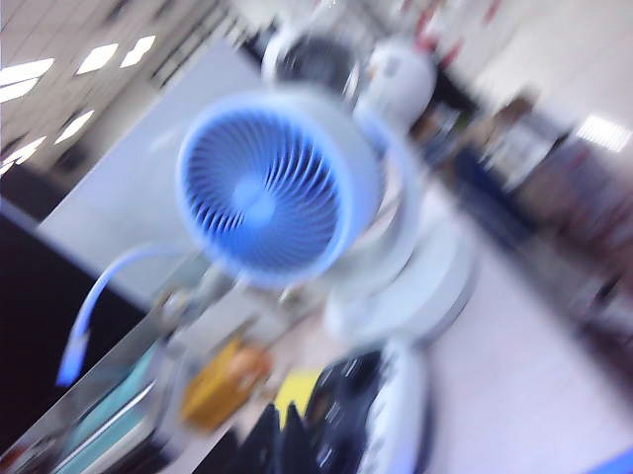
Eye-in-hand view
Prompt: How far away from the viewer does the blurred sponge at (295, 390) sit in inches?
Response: about 22 inches

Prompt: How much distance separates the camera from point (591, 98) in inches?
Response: about 76 inches

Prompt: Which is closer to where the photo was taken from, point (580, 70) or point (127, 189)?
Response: point (127, 189)

